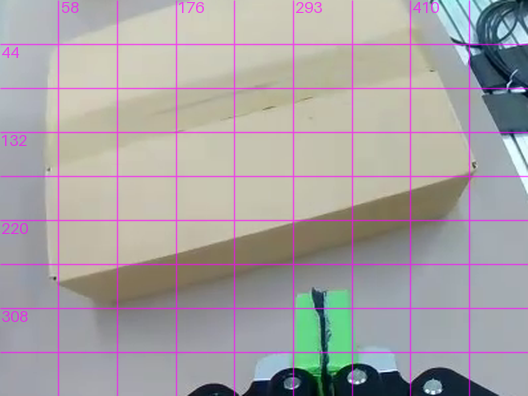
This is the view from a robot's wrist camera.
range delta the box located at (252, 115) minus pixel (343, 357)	27.9 cm
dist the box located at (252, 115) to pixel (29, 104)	35.1 cm
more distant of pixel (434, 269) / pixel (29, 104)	pixel (29, 104)
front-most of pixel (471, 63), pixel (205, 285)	pixel (205, 285)
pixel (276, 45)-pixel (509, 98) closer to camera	pixel (276, 45)
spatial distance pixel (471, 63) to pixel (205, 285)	50.4 cm
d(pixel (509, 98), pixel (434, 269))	34.5 cm
